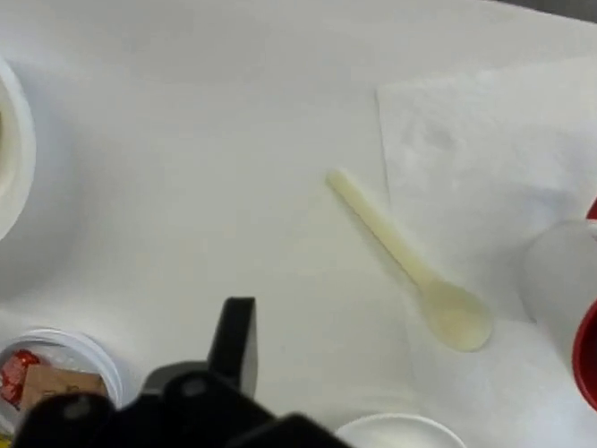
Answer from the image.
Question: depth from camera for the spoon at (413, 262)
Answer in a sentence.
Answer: The distance between the lens and the spoon at (413, 262) is 16.4in.

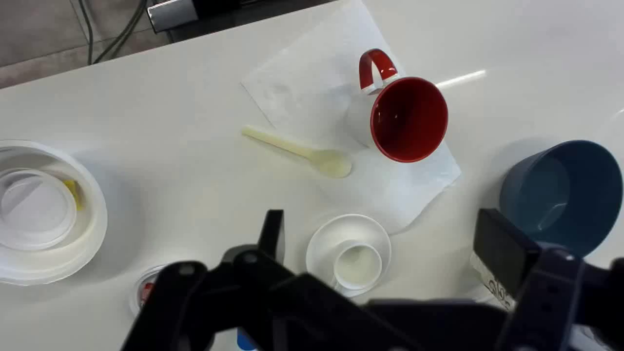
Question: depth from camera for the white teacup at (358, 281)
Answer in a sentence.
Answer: The distance between the lens and the white teacup at (358, 281) is 19.5in.

